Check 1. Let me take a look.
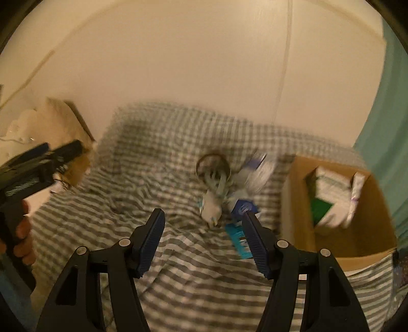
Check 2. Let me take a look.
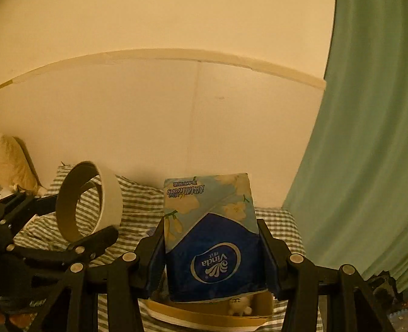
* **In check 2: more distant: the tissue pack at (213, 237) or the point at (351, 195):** the point at (351, 195)
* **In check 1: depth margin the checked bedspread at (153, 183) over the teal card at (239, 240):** 10.1 centimeters
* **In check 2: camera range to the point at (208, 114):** 45.8 centimeters
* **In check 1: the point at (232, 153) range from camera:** 37.5 centimeters
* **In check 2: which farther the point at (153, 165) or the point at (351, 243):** the point at (351, 243)
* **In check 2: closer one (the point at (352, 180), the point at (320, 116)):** the point at (320, 116)
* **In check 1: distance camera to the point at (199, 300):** 14.7 centimeters
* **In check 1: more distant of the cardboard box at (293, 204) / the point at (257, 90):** the point at (257, 90)
